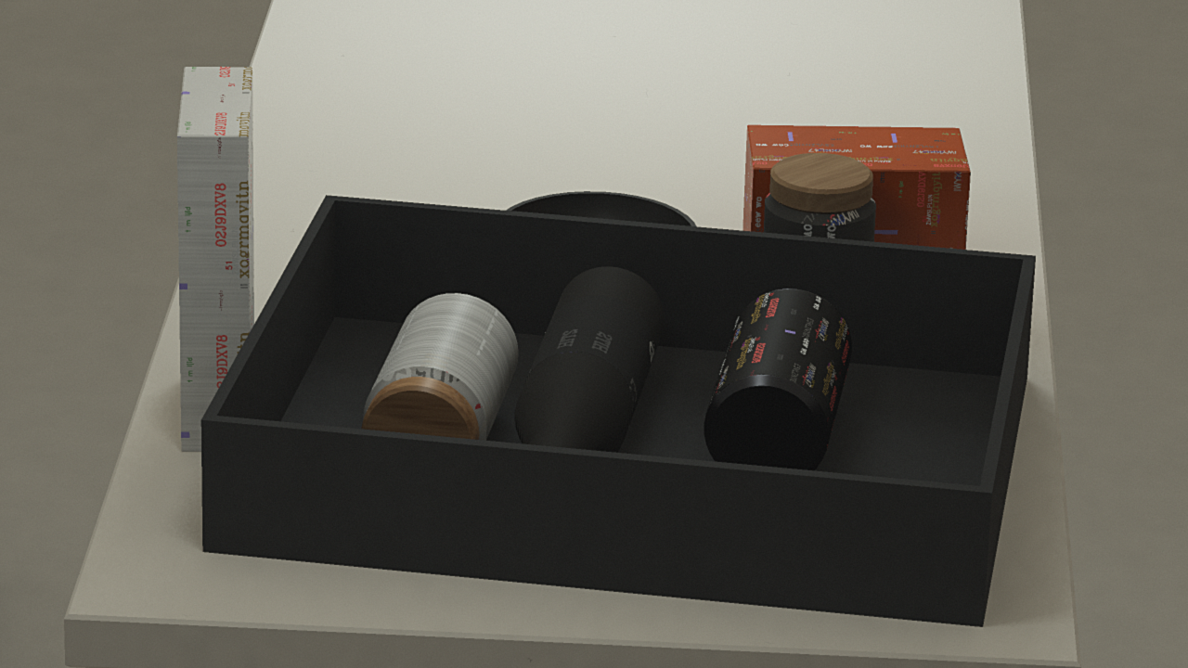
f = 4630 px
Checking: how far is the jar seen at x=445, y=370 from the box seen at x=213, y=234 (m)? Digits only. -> 0.14
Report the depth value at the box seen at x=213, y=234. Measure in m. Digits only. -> 2.42
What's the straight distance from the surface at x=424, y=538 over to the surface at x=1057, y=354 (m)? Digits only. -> 2.34
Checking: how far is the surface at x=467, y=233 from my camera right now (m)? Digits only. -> 2.60
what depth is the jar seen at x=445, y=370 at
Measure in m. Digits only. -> 2.42
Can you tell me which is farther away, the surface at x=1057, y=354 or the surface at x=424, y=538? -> surface at x=1057, y=354
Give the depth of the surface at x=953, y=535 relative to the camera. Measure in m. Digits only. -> 2.30
